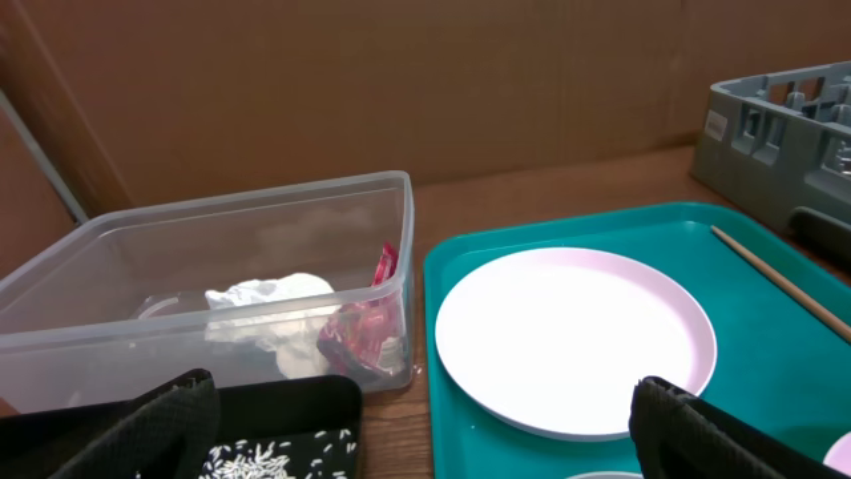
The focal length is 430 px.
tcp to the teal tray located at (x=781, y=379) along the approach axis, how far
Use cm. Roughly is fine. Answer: 13 cm.
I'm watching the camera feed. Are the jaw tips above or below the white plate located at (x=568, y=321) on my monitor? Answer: Below.
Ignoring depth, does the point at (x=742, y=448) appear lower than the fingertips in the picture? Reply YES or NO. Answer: YES.
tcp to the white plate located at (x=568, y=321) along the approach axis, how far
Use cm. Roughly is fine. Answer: 20 cm.
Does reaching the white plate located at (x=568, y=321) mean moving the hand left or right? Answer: Right.
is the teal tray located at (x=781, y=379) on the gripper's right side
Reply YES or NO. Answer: YES.
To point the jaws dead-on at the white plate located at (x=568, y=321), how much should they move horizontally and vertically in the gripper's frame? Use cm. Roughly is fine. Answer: Right: 11 cm, down: 13 cm.
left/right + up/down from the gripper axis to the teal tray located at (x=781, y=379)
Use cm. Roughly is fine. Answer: Right: 22 cm, down: 12 cm.
